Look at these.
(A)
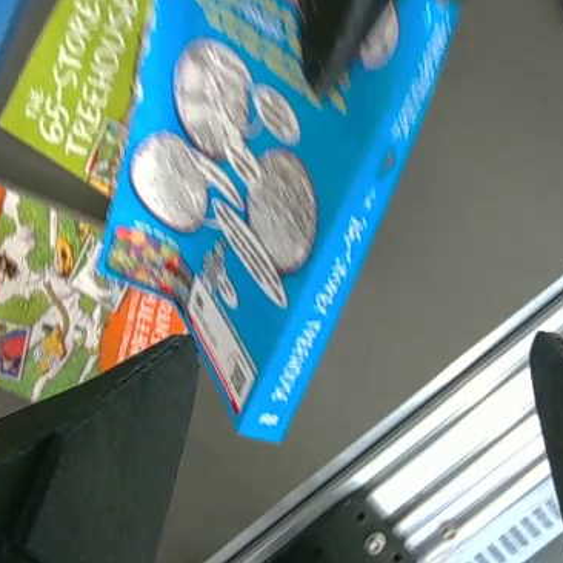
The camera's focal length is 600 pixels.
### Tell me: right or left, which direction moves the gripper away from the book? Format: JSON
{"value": "right"}

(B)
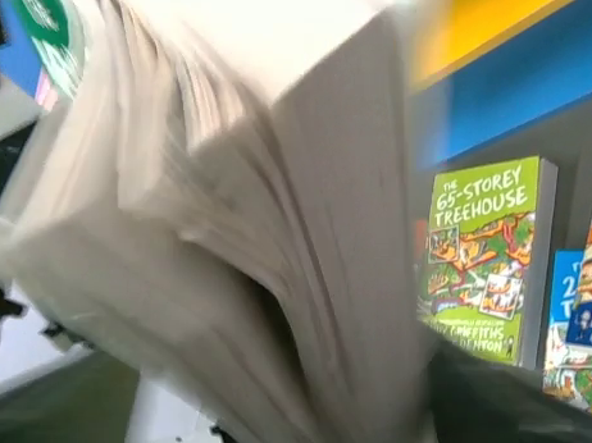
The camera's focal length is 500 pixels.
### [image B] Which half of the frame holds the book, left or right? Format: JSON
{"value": "right"}

